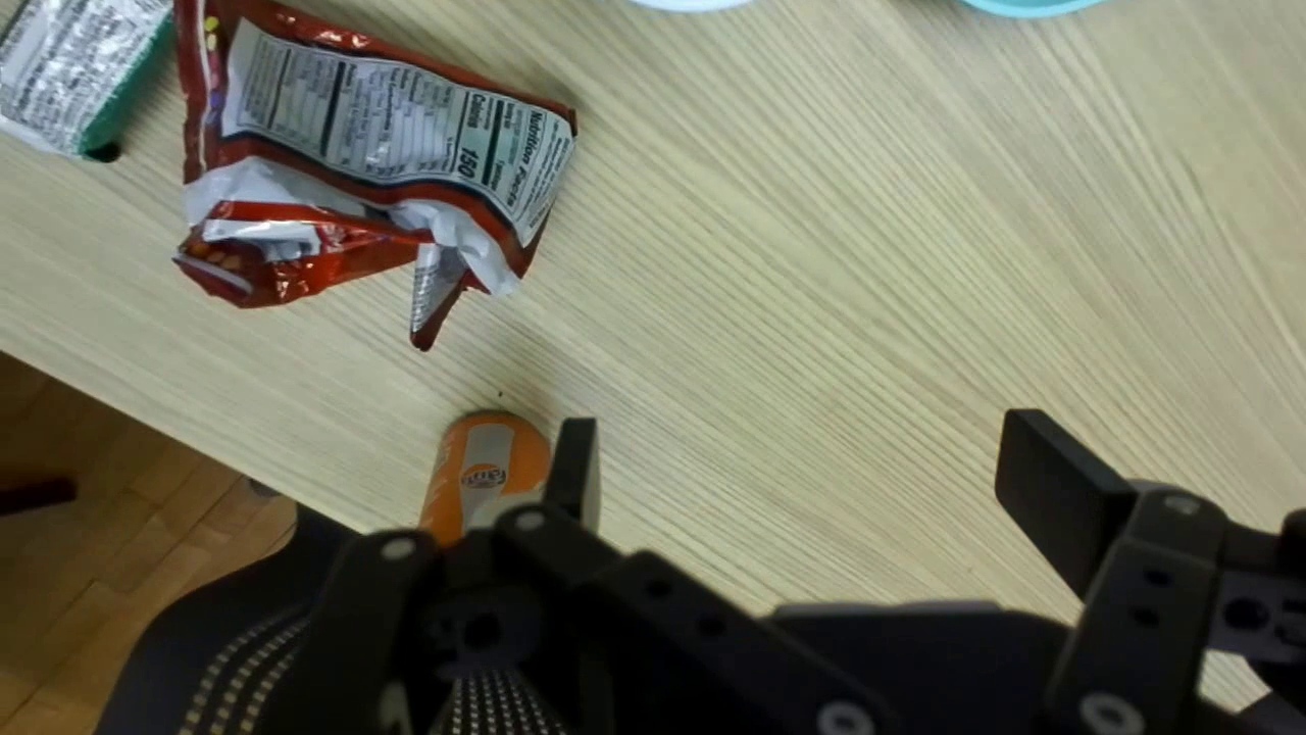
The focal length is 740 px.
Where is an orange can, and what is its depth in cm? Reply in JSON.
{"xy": [492, 466], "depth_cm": 32.8}
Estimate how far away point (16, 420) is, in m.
1.133
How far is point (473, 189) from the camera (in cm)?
25.1
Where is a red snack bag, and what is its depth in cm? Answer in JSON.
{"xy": [373, 164], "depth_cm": 25.4}
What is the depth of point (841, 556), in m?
0.441
